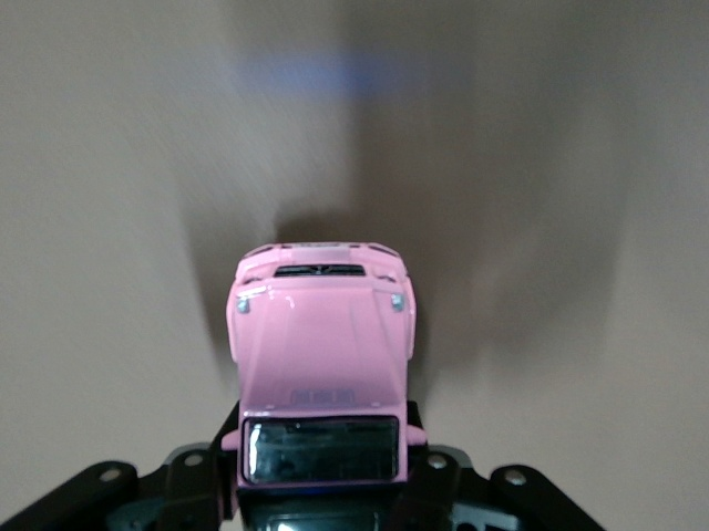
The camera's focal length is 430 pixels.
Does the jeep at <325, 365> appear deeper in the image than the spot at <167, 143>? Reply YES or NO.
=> NO.
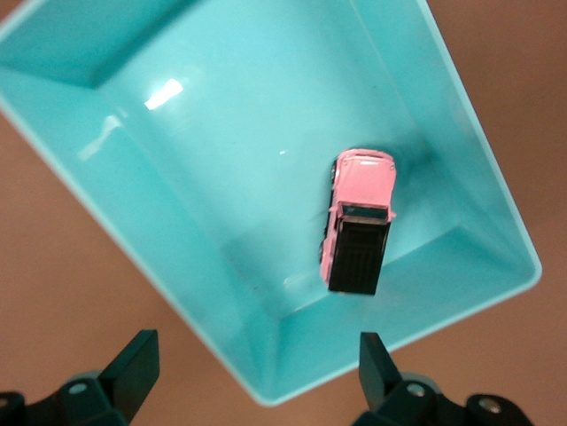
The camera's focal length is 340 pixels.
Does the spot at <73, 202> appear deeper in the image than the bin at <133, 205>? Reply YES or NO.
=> YES.
